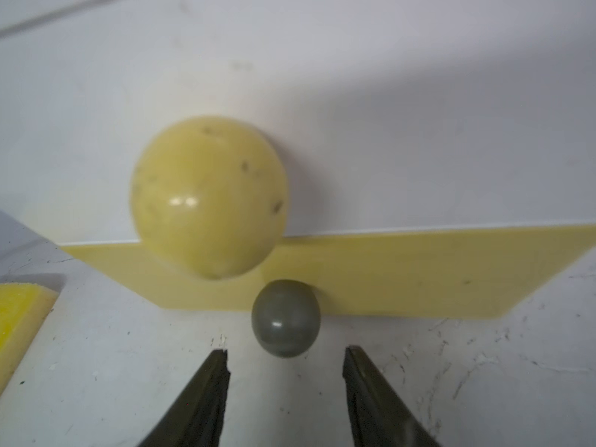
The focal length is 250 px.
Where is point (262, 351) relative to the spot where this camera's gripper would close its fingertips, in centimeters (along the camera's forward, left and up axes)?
(3.9, 1.4, -1.5)

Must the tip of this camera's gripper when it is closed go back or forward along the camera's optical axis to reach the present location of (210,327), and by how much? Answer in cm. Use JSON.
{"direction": "forward", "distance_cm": 5.0}

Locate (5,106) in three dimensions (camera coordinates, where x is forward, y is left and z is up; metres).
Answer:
(0.049, 0.063, 0.023)

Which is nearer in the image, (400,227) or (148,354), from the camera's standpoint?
(400,227)

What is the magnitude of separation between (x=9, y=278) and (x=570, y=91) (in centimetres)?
33.4

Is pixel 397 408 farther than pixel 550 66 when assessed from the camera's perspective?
Yes

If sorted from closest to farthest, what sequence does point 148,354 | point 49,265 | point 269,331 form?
point 269,331
point 148,354
point 49,265

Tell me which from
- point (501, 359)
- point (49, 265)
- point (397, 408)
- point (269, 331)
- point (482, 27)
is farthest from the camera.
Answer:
point (49, 265)

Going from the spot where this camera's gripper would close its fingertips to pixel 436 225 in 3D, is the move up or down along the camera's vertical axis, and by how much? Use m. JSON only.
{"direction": "up", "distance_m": 0.048}

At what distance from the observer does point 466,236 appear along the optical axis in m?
0.070

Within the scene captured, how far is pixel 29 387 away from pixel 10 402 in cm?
1.1

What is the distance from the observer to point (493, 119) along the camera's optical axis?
0.152 feet

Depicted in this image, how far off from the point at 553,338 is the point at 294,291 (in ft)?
0.387

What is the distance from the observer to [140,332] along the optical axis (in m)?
0.153

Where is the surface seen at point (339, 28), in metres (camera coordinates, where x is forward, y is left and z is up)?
(0.038, -0.006, 0.027)

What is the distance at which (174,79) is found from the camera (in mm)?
42

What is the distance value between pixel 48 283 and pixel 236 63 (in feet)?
0.814

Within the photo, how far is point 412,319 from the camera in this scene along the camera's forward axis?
0.432ft

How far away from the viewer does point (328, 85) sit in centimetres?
4.3

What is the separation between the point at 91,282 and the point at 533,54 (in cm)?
24.7

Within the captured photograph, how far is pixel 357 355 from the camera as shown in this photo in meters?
0.088

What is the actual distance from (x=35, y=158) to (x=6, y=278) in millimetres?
235

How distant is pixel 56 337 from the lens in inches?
6.30

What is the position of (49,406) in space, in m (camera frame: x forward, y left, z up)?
(0.137, 0.142, -0.097)

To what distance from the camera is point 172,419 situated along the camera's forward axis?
6.1 centimetres

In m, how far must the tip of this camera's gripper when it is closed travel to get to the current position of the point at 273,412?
0.042
